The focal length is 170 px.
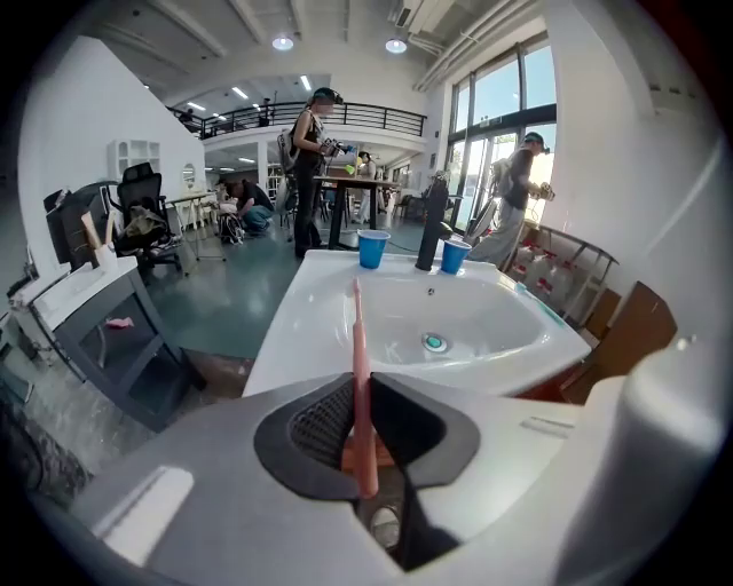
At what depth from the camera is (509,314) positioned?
0.339 m

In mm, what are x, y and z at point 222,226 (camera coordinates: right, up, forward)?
(-1843, 840, 1825)

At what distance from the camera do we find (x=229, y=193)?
1.985 m

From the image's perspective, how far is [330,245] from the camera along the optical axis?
158.4 cm

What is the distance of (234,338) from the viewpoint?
2.415ft

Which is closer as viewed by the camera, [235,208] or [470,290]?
[470,290]

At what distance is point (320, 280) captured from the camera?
1.071 feet

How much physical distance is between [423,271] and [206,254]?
2307mm

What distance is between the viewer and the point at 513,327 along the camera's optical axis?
31.6cm

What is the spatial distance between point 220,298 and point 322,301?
3.768 feet

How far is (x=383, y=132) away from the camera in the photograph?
4095 millimetres

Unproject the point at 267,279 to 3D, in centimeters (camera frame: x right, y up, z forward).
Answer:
(-74.1, 7.8, 123.6)

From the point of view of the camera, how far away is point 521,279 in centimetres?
155.6

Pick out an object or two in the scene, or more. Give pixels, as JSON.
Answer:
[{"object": "pink toothbrush", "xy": [359, 343]}]

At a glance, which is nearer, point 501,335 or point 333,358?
point 333,358

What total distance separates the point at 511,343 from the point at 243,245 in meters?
2.489

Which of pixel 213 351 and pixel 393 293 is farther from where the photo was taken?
pixel 213 351

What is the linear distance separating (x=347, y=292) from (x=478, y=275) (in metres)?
0.376
